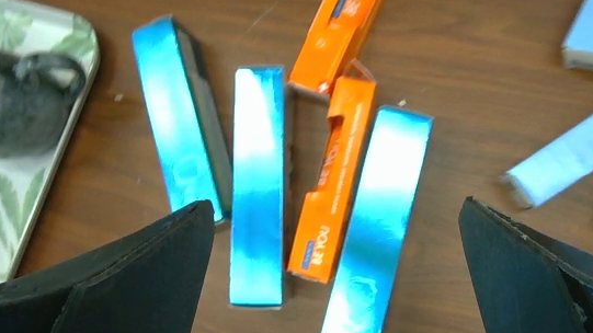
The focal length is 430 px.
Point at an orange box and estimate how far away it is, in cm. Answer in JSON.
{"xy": [331, 182], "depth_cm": 33.3}
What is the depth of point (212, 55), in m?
0.41
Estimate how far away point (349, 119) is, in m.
0.34
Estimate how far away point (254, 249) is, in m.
0.32
